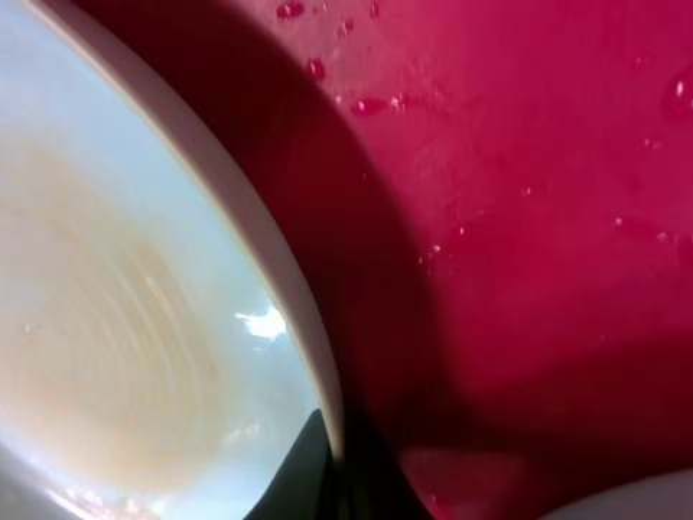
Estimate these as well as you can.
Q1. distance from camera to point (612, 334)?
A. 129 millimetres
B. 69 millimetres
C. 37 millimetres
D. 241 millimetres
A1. B

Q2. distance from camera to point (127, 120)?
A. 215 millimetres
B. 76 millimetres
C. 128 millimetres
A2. B

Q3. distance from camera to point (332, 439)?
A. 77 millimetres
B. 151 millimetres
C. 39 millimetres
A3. A

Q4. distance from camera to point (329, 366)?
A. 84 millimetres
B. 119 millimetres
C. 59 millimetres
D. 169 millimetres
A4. A

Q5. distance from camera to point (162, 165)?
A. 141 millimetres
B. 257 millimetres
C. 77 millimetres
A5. C

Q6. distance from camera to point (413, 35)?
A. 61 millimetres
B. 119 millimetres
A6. A

